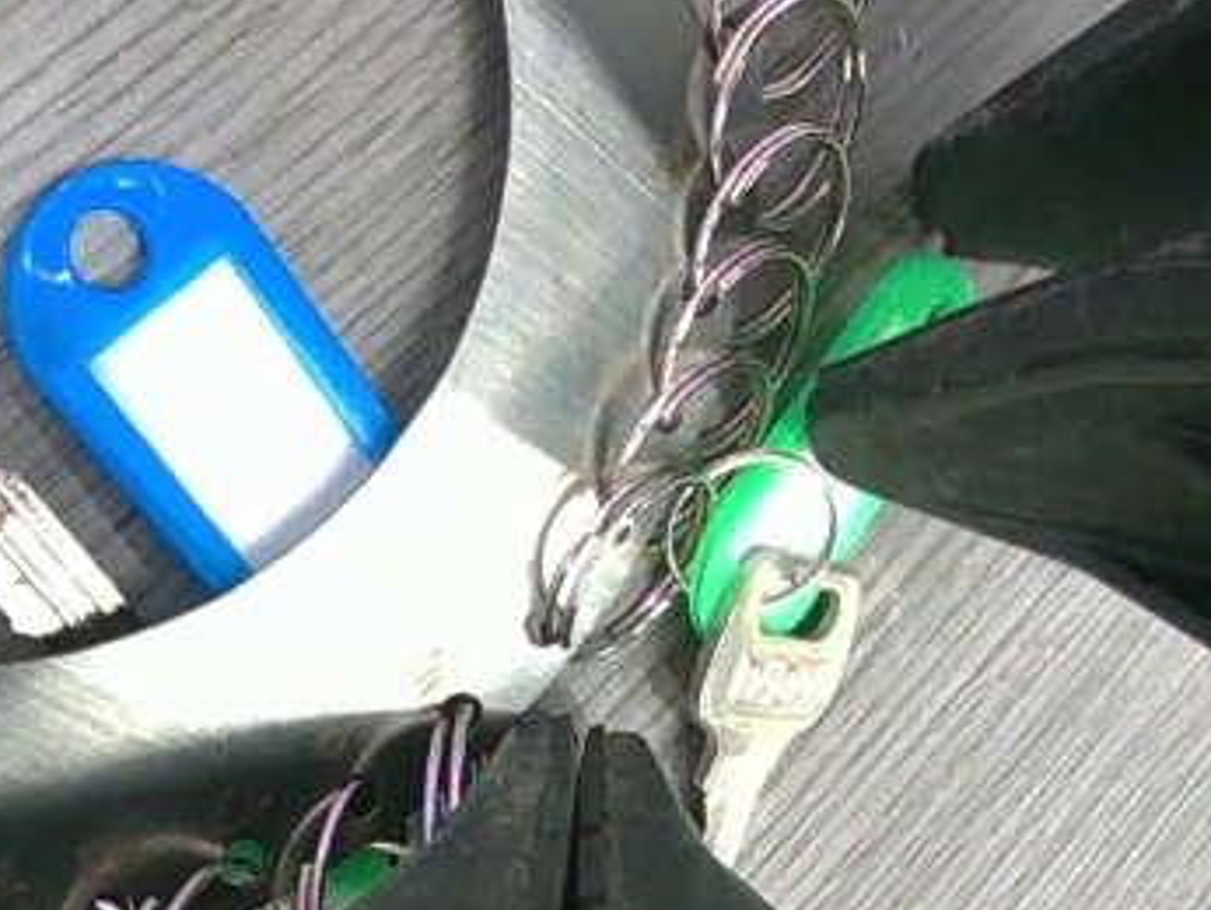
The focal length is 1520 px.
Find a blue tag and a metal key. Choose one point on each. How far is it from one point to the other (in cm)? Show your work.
Blue tag: pixel (187, 365), depth ≈ 11.9 cm
Metal key: pixel (764, 673), depth ≈ 15.2 cm
Gap in the image plane ≈ 5.6 cm
Depth gap = 15.2 - 11.9 = 3.3 cm
Distance = √(gap in the image plane² + depth gap²) = √(5.6² + 3.3²) = 6.5 cm
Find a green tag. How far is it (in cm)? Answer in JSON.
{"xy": [775, 509], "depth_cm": 14.8}
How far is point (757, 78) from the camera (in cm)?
14.3
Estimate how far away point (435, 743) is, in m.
0.136
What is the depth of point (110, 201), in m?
0.114
